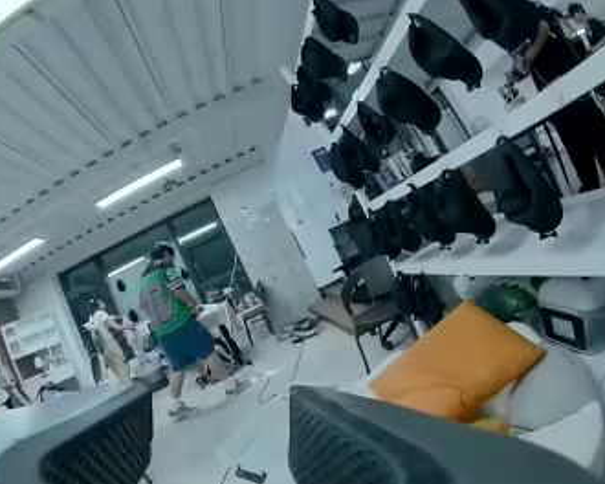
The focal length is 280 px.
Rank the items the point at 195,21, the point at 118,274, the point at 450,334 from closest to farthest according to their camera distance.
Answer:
1. the point at 450,334
2. the point at 195,21
3. the point at 118,274

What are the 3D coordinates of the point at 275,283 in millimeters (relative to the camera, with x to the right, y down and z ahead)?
(-393, 634, 4277)

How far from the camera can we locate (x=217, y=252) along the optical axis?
13.676 ft

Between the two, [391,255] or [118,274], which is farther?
[118,274]

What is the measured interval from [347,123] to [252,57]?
1.915m

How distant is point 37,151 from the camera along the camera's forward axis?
5.892 ft

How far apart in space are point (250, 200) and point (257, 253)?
88.0cm

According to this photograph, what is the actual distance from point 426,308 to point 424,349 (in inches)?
13.56

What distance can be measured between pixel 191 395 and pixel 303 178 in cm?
370.9

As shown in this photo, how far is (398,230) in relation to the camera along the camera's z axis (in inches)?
50.51

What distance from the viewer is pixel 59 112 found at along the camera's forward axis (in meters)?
1.650

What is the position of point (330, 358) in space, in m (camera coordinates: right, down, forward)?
(0.279, 1.000, 2.376)

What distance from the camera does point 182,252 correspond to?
4.024 meters

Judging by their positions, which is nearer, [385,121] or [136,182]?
[385,121]

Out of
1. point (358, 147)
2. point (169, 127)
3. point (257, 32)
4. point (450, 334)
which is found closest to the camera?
point (450, 334)

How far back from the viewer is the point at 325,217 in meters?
4.735

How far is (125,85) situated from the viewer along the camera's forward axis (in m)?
1.910

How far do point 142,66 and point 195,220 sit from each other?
262.6 centimetres

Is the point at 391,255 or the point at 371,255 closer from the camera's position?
the point at 391,255

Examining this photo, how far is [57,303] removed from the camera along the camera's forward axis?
127.29 inches

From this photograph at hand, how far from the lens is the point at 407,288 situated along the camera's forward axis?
147.6 cm

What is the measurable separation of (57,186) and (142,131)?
123.3 centimetres

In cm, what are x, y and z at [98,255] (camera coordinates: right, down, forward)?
(-320.1, 20.6, 359.9)
